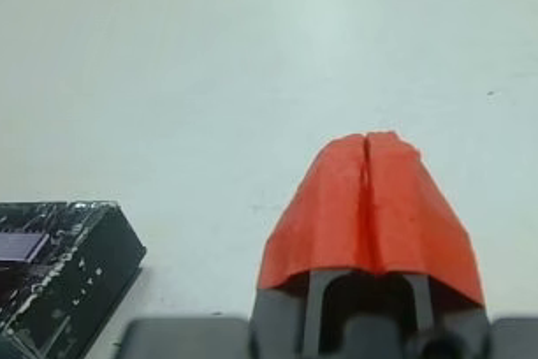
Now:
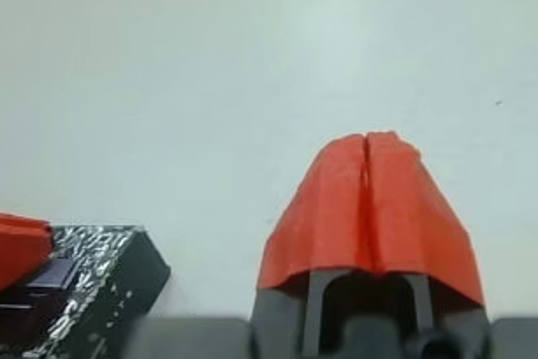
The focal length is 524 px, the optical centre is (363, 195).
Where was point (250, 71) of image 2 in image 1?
[237, 52]
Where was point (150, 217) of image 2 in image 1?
[130, 201]
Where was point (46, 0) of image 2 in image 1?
out of view
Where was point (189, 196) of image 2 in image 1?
[171, 180]
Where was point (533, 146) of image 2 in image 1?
[526, 138]
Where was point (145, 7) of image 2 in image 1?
out of view
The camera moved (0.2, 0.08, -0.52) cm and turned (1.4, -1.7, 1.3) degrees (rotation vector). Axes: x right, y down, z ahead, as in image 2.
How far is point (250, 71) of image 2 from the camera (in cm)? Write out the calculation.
In image 1: (237, 52)
Lens distortion: small
Corrected for the turn = (237, 52) rotated by (-1.4, 1.7, -1.3) degrees = (251, 69)
Parallax in y = 69 - 71 = -2 px, too small to triangulate
Depth by eye ≈ 33.9 cm
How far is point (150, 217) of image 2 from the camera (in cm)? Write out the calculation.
In image 1: (130, 201)
Lens distortion: small
Corrected for the turn = (130, 201) rotated by (-1.4, 1.7, -1.3) degrees = (149, 219)
Parallax in y = 219 - 217 = 2 px, too small to triangulate
Depth by eye ≈ 23.0 cm
